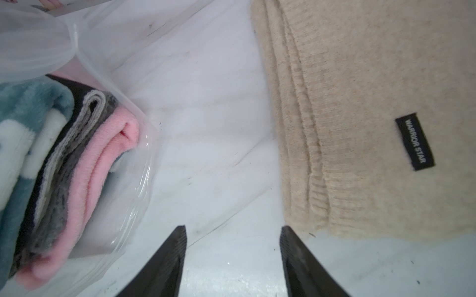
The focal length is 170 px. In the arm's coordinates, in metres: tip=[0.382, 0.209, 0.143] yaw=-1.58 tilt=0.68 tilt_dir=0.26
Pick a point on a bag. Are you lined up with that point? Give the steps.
Bag: pixel (103, 160)
Spot straight below the gripper: (254, 203)
Error right in the image ≈ -0.198 m
Error up in the image ≈ 0.052 m
Image right, in the arm's axes = (cos(yaw), sin(yaw)) = (cos(-1.58), sin(-1.58)) = (-0.009, -1.000)
Image up, in the arm's axes = (-sin(yaw), cos(yaw)) = (1.000, -0.009)
Move = error right * image right + error up * image up = -0.198 * (-0.009, -1.000) + 0.052 * (1.000, -0.009) = (0.054, 0.198) m
Target = tip + move = (0.382, 0.209) + (0.054, 0.198) = (0.436, 0.407) m
Distance to move = sqrt(0.054^2 + 0.198^2) = 0.205 m
Lined up (within 0.02 m)? 0.205 >= 0.02, so no
